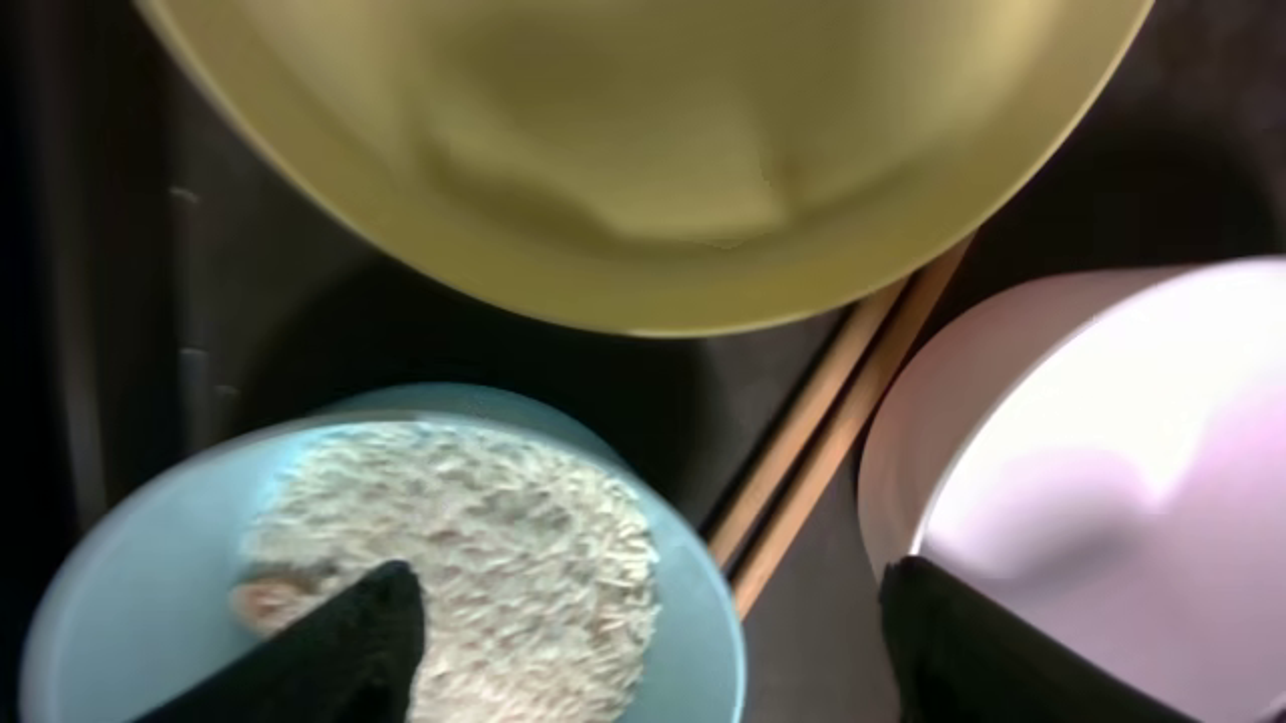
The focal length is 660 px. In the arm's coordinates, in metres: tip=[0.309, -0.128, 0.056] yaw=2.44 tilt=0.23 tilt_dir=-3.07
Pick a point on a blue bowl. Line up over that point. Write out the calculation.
Blue bowl: at (135, 631)
Where the gripper would land: (599, 427)
Offset right in the image ≈ -0.086 m
Offset up in the image ≈ -0.019 m
Image right, in the arm's axes = (cos(yaw), sin(yaw)) = (cos(2.44), sin(2.44)) = (-0.764, 0.645)
Image up, in the arm's axes = (-sin(yaw), cos(yaw)) = (-0.645, -0.764)
Move = offset right × image right + offset up × image up = -0.086 × (-0.764, 0.645) + (-0.019) × (-0.645, -0.764) = (0.078, -0.041) m
New position = tip + move = (0.309, -0.128) + (0.078, -0.041) = (0.387, -0.169) m
Length of the move = √(0.078² + (-0.041)²) = 0.088 m
Lined up before moving (within 0.02 m)? 0.088 ≥ 0.02, so no
